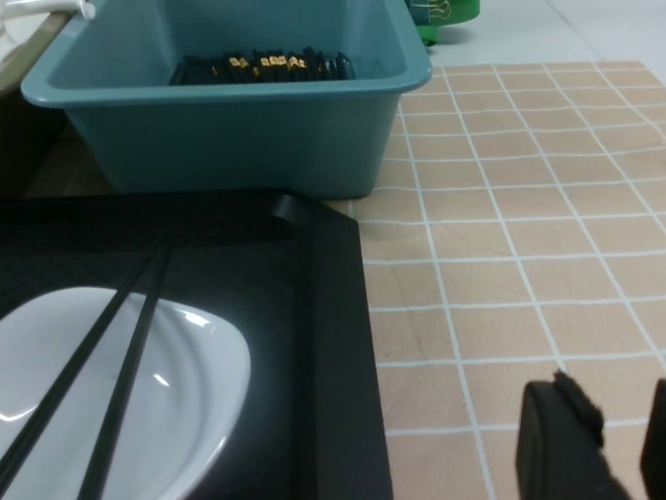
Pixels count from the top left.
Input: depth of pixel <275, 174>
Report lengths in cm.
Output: about 40.4 cm
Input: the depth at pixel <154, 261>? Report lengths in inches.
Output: about 14.5 in
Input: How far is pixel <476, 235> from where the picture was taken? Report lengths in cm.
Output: about 38.8 cm
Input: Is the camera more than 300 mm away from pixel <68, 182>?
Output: yes
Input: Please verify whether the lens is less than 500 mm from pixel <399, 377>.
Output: yes
